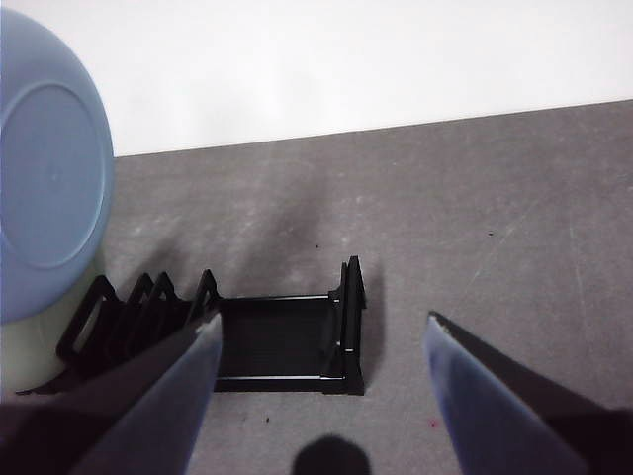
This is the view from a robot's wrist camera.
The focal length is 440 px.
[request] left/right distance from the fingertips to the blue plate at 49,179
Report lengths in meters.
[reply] Close to 0.186 meters to the left.
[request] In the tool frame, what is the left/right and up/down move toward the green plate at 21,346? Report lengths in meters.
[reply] The gripper should go 0.276 meters to the left and 0.170 meters down.
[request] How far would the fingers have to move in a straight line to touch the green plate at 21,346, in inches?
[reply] Distance is 15.6 inches.
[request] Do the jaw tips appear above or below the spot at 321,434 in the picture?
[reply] The jaw tips appear above the spot at 321,434 in the picture.
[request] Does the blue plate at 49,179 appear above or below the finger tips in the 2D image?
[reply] In the 2D image, the blue plate at 49,179 is above the finger tips.
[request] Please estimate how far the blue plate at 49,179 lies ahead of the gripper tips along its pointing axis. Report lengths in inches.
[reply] Approximately 7.2 inches.
